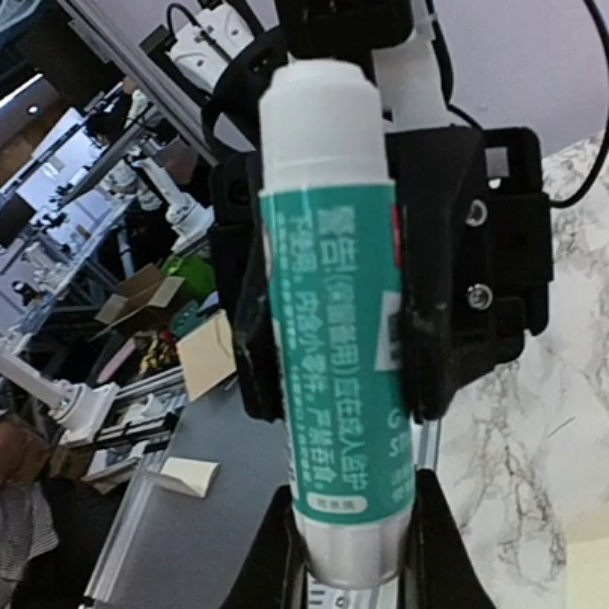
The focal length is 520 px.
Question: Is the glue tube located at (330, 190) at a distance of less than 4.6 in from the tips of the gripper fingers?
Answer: yes

